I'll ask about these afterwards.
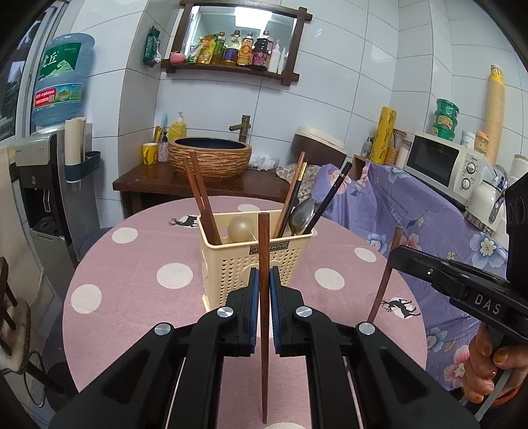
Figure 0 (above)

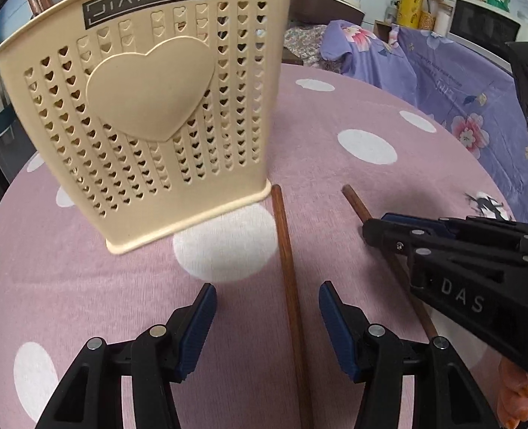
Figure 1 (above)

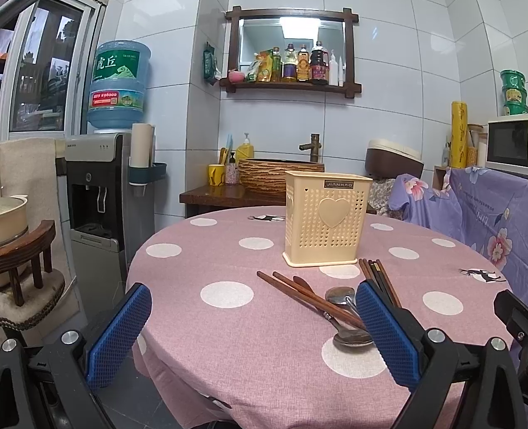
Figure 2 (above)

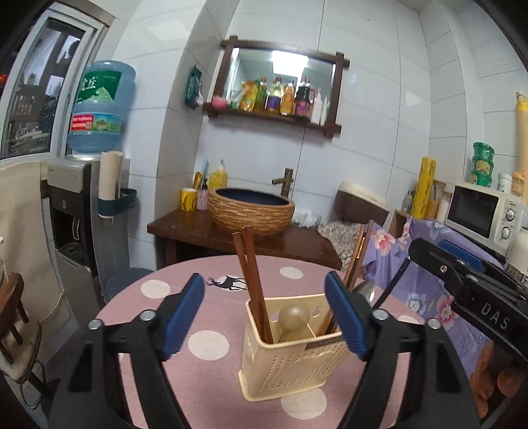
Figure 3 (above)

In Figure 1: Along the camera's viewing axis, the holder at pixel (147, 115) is 8.8 cm out.
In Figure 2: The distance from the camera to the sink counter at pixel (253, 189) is 105.9 cm.
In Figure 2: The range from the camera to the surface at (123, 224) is 89.9 cm.
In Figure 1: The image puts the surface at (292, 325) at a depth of 11.3 cm.
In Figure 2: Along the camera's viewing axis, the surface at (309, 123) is 131.3 cm out.
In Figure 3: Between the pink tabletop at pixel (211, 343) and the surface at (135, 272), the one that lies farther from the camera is the surface at (135, 272).
